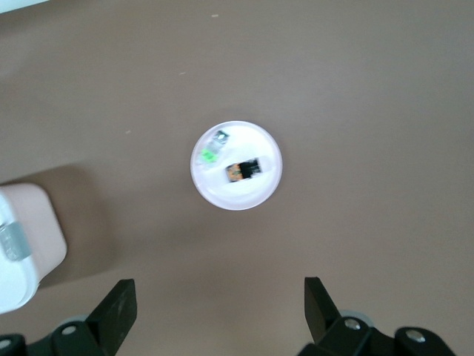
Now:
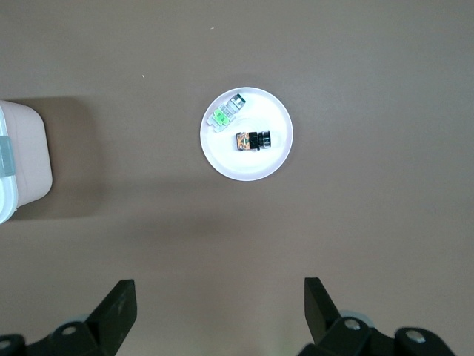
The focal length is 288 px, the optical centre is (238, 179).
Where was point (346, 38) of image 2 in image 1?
[310, 54]
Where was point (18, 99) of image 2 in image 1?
[20, 177]
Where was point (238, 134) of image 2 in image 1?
[228, 167]
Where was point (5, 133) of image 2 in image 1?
[15, 218]
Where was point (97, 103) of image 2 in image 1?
[91, 165]
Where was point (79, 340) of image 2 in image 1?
on the gripper
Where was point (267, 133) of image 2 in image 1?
[255, 160]
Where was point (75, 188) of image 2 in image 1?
[89, 247]
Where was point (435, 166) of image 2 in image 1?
[425, 156]
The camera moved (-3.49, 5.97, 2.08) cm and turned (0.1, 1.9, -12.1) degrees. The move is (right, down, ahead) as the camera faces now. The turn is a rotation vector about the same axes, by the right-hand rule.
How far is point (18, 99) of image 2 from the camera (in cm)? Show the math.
In image 1: (20, 177)
Lens distortion: small
Corrected for the turn = (20, 177) rotated by (-0.1, -1.9, 12.1) degrees = (10, 130)
Shift in y = 130 − 99 = 31 px
Pixels from centre = 130 − 179 = -49 px
Depth = (focal length × move down − pixels from centre × move ahead) / shift = (288 × 5.97 − (-49) × 2.08) / 31 = (1719.36 − (-101.92)) / 31 = 1821.28 / 31 = 58.8 cm
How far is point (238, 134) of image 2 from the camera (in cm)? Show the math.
In image 1: (228, 167)
Lens distortion: small
Corrected for the turn = (228, 167) rotated by (-0.1, -1.9, 12.1) degrees = (221, 165)
Shift in y = 165 − 134 = 31 px
Pixels from centre = 165 − 179 = -14 px
Depth = (focal length × move down − pixels from centre × move ahead) / shift = (288 × 5.97 − (-14) × 2.08) / 31 = (1719.36 − (-29.12)) / 31 = 1748.48 / 31 = 56.4 cm
